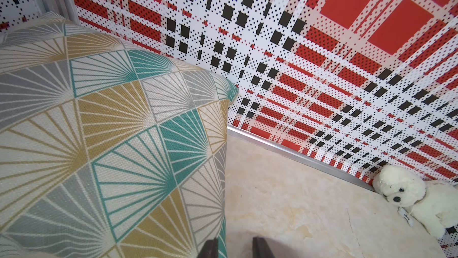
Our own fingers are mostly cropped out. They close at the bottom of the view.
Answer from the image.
Along where the gripper points, the separation between its tips and the patterned pillow @ <93, 144> is 8.7 centimeters.
The horizontal offset in the image from the tool tip to the patterned pillow @ <93, 144> is 13.5 centimeters to the left.
To point straight at the patterned pillow @ <93, 144>, the robot's hand shifts in its camera picture up.
